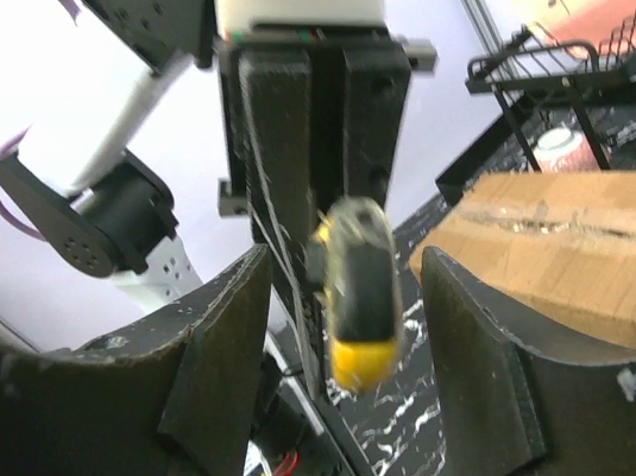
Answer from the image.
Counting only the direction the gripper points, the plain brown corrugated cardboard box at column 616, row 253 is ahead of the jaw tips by 3.9 inches.
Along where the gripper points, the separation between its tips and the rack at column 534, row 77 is 12.7 inches.
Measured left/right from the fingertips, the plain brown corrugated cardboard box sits 7.6 inches to the right.
